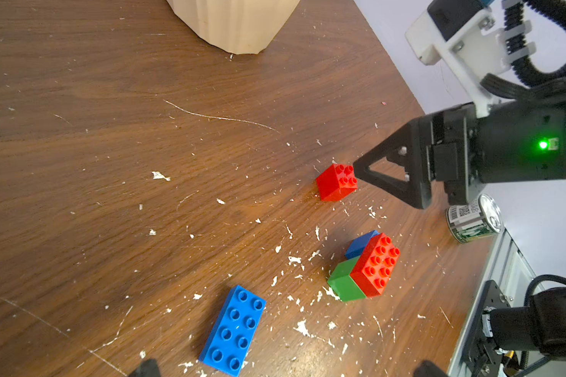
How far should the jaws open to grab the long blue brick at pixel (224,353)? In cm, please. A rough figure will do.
3 cm.
